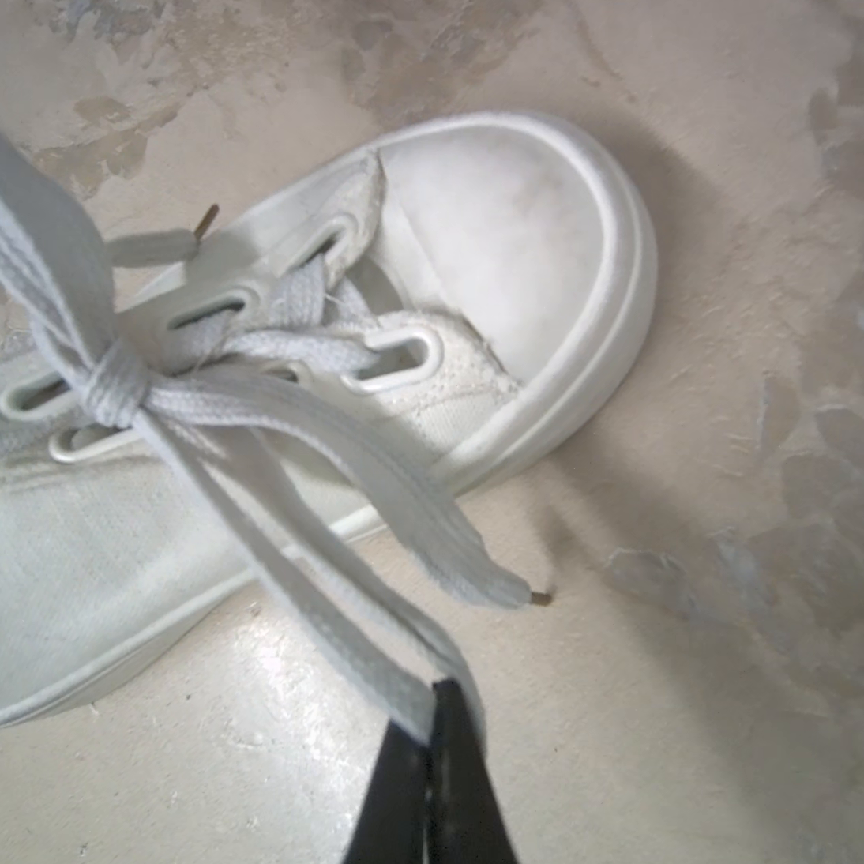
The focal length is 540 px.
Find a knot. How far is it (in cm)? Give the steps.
Location: (117, 385)
Endpoints: (94, 420), (138, 355)
Size in the image = sqrt((138 - 94)^2 + (420 - 355)^2) = 78 px
Physical size ≈ 1.5 cm
Depth = focal length * physical size / size in the image = 540 * 1.5 / 78 = 10.4 cm
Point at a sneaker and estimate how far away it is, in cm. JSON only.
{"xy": [365, 352], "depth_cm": 12.0}
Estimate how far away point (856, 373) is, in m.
0.14
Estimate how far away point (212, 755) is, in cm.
17.1
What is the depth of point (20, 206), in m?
0.09
